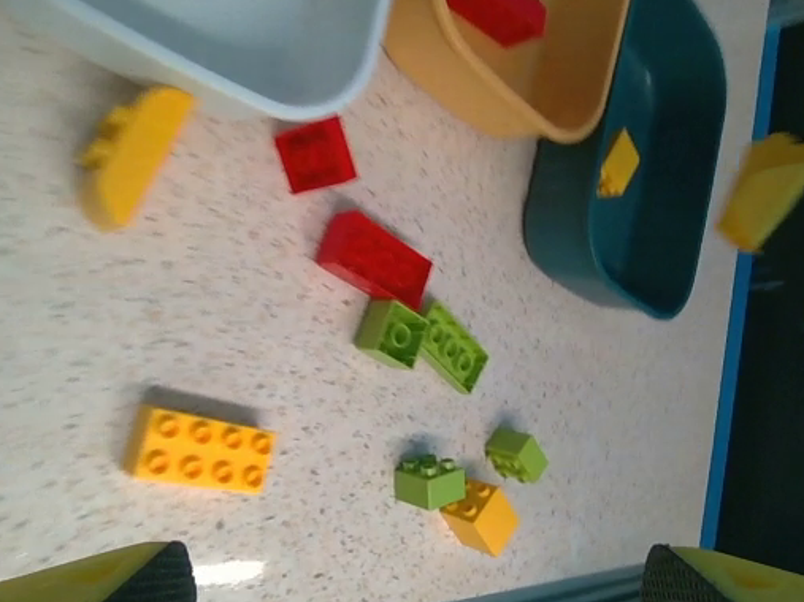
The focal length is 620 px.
**Pulling a string tight with the red lego seen at <357, 251> as the anchor and the green brick seen at <516, 457> as the far end, which way does it stretch in the image, right or left?**
right

**If objects were handed over in order from the top of the image to the bottom, which of the green brick seen at <516, 457> or the green lego seen at <452, 350> would be handed over last?**
the green brick

**If a cover slid in from the right edge of the image, would the red lego seen at <357, 251> be hidden before or after the green brick seen at <516, 457>?**
after

**Sorting by position in the frame with the lowest in the image listed first, which of the red lego seen at <357, 251> or the green brick seen at <516, 457> comes first?**
the green brick

